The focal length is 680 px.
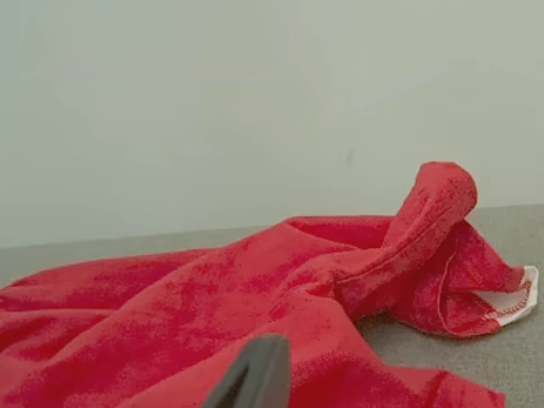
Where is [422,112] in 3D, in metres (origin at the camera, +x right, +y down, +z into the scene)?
(0.133, -0.083, 0.608)

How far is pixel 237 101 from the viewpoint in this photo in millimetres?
659

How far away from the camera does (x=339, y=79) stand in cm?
62.1

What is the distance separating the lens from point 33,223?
2.546ft

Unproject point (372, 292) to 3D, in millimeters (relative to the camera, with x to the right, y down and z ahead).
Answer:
(43, 38, 293)

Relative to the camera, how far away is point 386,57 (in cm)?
60.1

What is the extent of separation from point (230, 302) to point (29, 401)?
0.289 feet

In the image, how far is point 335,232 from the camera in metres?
0.357

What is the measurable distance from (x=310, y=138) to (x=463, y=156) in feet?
0.468

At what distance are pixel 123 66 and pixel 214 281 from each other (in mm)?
401

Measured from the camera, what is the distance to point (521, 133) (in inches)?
23.06

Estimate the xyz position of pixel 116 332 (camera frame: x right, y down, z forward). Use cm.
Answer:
(-6.6, 5.6, 31.3)

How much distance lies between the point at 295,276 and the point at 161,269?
8.9 cm

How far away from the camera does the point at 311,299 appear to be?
264mm

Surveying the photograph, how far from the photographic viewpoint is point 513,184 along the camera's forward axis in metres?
0.603

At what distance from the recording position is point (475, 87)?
585 mm
